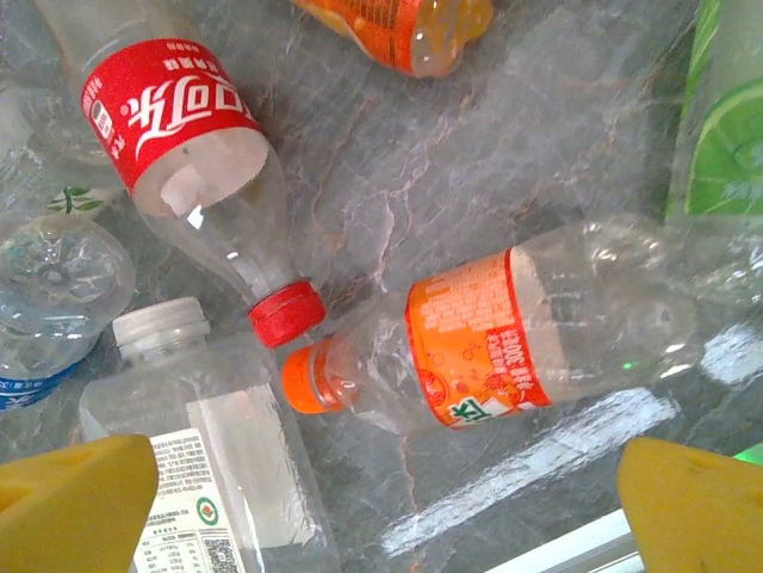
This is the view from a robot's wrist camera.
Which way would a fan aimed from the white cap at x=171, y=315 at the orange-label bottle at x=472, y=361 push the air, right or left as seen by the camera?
Right.
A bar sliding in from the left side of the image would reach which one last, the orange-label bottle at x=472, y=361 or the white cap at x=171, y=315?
The orange-label bottle.
